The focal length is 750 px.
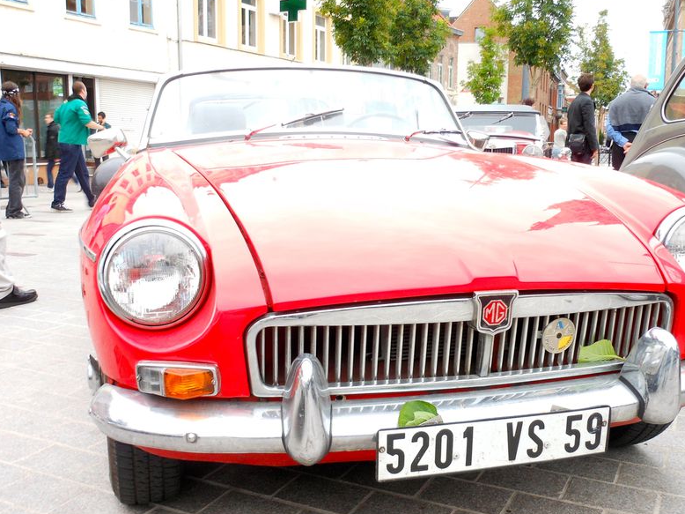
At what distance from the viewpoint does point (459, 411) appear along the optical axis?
1881mm

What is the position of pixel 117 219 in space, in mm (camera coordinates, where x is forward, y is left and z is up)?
(2077, 619, 102)

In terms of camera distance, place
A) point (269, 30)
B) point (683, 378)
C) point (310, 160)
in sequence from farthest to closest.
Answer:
1. point (269, 30)
2. point (310, 160)
3. point (683, 378)

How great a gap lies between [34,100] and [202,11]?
749cm

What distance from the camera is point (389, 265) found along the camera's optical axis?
1.90m

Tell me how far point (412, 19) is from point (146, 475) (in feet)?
80.6

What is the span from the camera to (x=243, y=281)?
73.3 inches

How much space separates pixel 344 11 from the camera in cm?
2146

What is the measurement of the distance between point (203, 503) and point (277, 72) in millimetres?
2007

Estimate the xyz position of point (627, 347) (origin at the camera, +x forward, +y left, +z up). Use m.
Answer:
(2.12, -0.81, -0.26)

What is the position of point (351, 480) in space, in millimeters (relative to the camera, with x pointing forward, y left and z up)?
(2468, -31, -737)

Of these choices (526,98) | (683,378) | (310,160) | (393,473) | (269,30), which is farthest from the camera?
(269,30)

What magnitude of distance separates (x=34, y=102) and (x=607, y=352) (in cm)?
1728

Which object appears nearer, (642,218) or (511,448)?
(511,448)

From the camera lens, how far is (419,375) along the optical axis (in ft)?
6.40

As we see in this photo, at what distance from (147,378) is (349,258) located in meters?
0.59

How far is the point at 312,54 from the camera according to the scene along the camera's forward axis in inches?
1122

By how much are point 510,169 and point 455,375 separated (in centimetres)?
109

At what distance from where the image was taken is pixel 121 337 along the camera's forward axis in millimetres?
1901

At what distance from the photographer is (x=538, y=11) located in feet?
65.1

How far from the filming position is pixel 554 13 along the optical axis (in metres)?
19.7

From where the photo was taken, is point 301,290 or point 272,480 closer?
point 301,290

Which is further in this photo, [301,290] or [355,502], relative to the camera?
[355,502]
